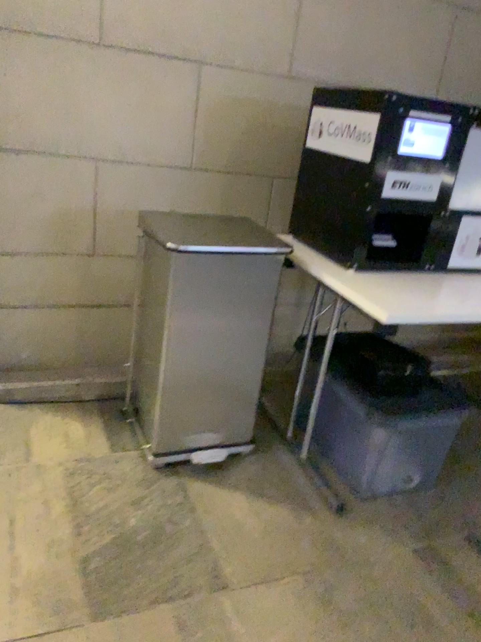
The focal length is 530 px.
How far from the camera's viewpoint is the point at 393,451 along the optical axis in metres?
1.70

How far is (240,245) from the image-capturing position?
62.8 inches

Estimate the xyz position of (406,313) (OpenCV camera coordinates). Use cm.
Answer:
(44, 0, 141)

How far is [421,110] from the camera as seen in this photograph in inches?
59.4

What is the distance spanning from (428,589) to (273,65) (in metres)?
1.92

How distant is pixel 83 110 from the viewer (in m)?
1.95

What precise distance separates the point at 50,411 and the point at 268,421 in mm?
845

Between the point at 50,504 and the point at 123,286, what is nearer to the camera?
the point at 50,504

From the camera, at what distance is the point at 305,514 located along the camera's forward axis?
166 centimetres

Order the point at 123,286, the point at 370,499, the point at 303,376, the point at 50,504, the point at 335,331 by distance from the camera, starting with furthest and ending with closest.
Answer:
the point at 123,286 > the point at 335,331 > the point at 303,376 > the point at 370,499 > the point at 50,504

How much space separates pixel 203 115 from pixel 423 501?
65.1 inches

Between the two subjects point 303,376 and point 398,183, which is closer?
point 398,183

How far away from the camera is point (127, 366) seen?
219cm

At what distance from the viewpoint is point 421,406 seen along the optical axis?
174cm

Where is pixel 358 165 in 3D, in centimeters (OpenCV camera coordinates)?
(35, -44, 157)

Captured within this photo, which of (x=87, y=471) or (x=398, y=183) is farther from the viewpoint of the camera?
(x=87, y=471)

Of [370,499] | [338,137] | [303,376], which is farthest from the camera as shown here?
[303,376]

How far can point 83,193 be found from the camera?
2.06 m

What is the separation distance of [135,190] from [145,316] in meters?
0.53

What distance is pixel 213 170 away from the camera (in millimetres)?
2211

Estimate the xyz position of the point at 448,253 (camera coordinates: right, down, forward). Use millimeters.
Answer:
(671, -195, 1704)

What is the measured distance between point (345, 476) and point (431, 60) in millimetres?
1846

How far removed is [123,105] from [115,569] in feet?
5.16
